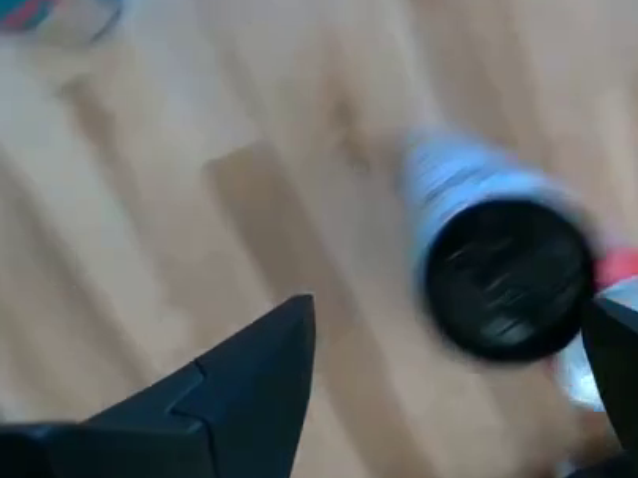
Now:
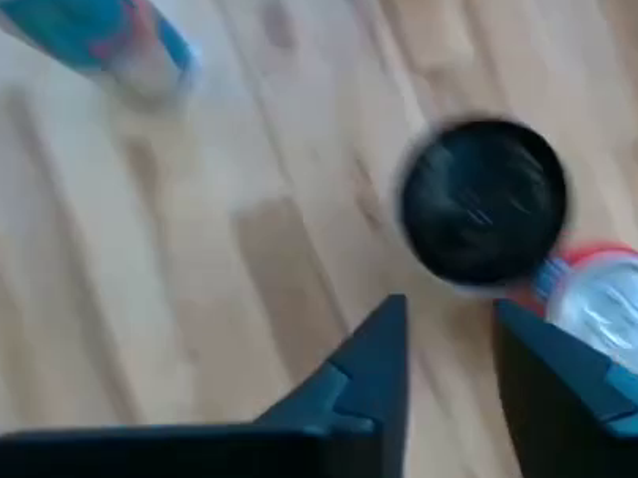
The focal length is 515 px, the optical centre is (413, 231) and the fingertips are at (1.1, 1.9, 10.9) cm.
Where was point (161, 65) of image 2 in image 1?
[88, 2]
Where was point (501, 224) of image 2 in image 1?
[529, 300]
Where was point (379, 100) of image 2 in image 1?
[361, 22]
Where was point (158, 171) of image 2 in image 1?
[106, 113]
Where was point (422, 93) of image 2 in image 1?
[410, 12]
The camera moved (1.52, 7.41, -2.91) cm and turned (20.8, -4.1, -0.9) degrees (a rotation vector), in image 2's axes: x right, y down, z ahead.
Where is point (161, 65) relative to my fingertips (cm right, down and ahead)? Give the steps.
Match in image 1: (88, 2)
Lens distortion: small
Without the rotation = (88, 2) rotated by (-20.8, 4.1, 0.9) degrees = (164, 203)
Disparity in y = 203 - 65 = 138 px
Pixels from centre = 203 - 231 = -28 px
Depth = (focal length · move down - pixels from centre · move ahead) / disparity = (515 · 7.41 - (-28) · (-2.91)) / 138 = (3816.15 - 81.48) / 138 = 3734.67 / 138 = 27.1 cm
Right of the camera ≈ -13.4 cm
Down from the camera ≈ -8.8 cm
From the fingertips = (right, down, depth) - fingertips = (-13.4, -8.8, 27.1) - (1.1, 1.9, 10.9) = (-14.5, -10.7, 16.2) cm
Between the fingers? no
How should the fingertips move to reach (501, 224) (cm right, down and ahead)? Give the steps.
Match in image 1: (529, 300)
Lens distortion: small
Without the rotation = (529, 300) rotated by (-20.8, 4.1, 0.9) degrees = (584, 516)
Disparity in y = 516 - 224 = 292 px
Pixels from centre = 516 - 231 = 285 px
Depth = (focal length · move down - pixels from centre · move ahead) / disparity = (515 · 7.41 - 285 · (-2.91)) / 292 = (3816.15 - (-829.35)) / 292 = 4645.5 / 292 = 15.9 cm
Right of the camera = (x - centre x) · depth / focal length = (501 - 413) · 15.9 / 515 = 2.7 cm
Down from the camera = (y - centre y) · depth / focal length = (224 - 231) · 15.9 / 515 = -0.2 cm
From the fingertips = (right, down, depth) - fingertips = (2.7, -0.2, 15.9) - (1.1, 1.9, 10.9) = (1.6, -2.1, 5.0) cm
Between the fingers? no
